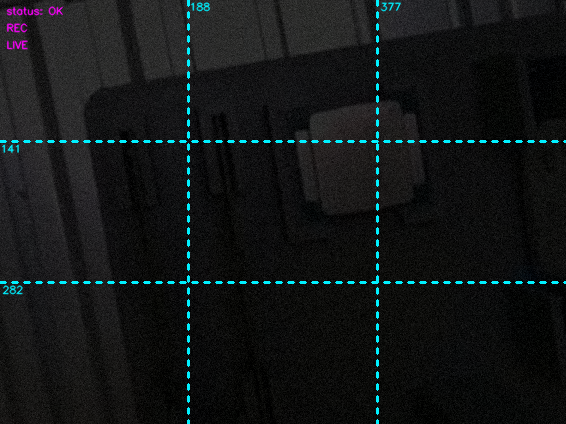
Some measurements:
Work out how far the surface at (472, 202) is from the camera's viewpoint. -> 34.4cm.
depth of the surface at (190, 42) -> 32.9cm.
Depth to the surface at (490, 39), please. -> 34.2cm.
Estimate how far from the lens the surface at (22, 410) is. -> 32.7cm.
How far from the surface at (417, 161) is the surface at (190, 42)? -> 10.4cm.
